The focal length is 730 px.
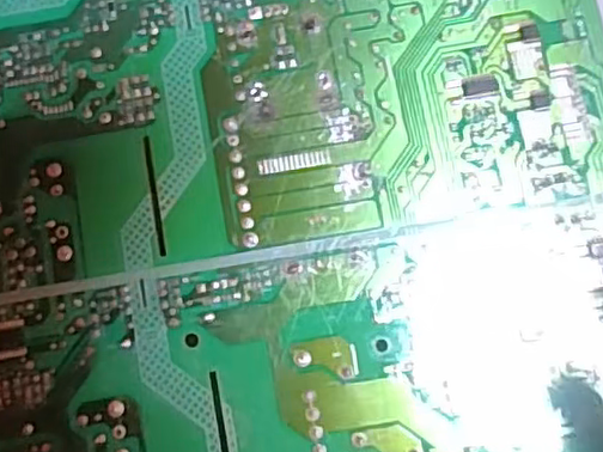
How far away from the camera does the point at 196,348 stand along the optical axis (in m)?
0.20

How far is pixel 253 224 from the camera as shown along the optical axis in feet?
0.68

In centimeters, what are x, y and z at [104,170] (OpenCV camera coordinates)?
(-5.7, -1.6, 20.4)

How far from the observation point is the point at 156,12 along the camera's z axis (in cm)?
20.7

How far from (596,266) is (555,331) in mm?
22

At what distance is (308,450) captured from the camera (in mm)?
207

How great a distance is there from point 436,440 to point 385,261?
0.05 meters

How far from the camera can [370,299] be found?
0.21 meters

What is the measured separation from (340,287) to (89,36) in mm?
103

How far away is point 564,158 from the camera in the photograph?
0.22 metres

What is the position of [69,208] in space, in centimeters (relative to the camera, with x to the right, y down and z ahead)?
(-6.6, -0.5, 20.3)

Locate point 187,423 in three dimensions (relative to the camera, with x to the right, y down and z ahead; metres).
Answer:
(-0.032, 0.053, 0.204)

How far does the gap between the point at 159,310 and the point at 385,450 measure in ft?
0.23

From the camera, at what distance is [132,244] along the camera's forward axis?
0.670ft

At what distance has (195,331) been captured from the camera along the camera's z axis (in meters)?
0.20

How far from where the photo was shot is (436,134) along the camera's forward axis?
215 mm

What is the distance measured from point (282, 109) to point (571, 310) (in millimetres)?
96

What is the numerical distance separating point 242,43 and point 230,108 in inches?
0.78
